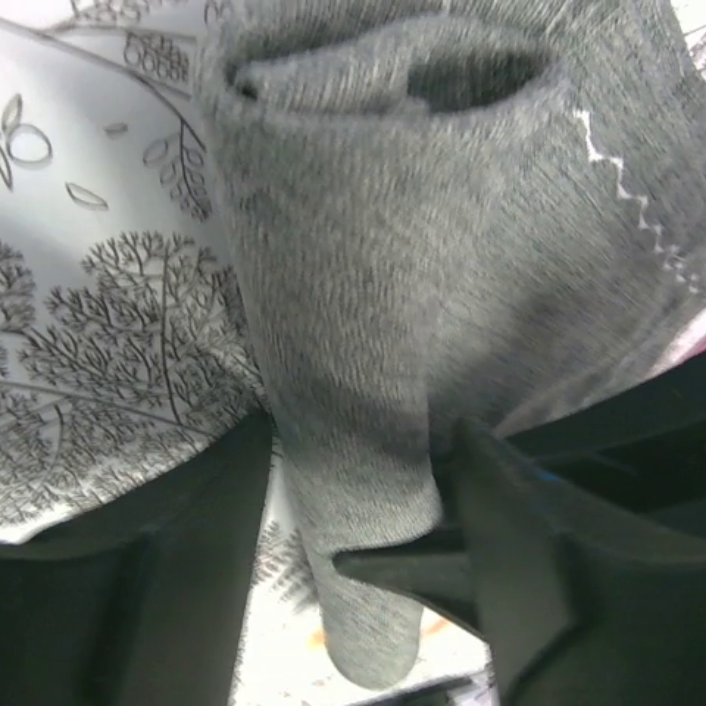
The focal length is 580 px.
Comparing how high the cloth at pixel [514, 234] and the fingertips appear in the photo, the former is higher.
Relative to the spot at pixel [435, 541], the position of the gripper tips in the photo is higher.
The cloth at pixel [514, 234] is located 6.3 cm from the end effector's fingertips.
